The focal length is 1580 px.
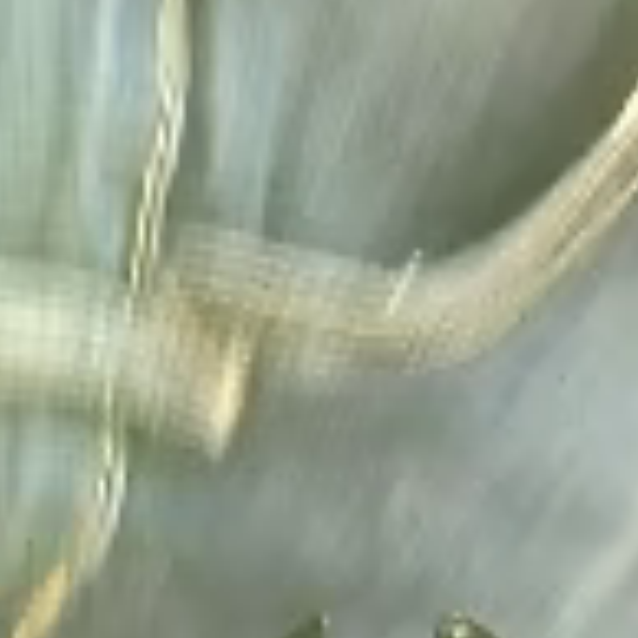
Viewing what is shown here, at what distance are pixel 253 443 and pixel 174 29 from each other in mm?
59

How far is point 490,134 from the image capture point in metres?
0.240

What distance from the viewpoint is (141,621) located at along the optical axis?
0.221 m

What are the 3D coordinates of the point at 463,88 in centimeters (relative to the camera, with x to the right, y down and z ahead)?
(2.2, -3.5, 23.9)

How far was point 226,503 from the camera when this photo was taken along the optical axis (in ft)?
0.733

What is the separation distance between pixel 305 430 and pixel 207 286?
2.7 cm

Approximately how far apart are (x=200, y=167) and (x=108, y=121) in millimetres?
15

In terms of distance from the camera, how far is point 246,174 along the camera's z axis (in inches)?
8.76

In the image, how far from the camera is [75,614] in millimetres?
215

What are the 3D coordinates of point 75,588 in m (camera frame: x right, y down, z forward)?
(-0.033, 0.037, 0.214)

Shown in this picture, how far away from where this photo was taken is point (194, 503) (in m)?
0.220

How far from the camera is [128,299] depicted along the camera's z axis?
8.33 inches

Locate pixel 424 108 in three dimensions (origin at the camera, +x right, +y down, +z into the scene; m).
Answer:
(0.016, -0.031, 0.237)

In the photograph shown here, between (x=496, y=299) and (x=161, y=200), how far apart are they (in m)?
0.057

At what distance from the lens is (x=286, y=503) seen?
9.02 inches

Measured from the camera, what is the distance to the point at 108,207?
211 millimetres
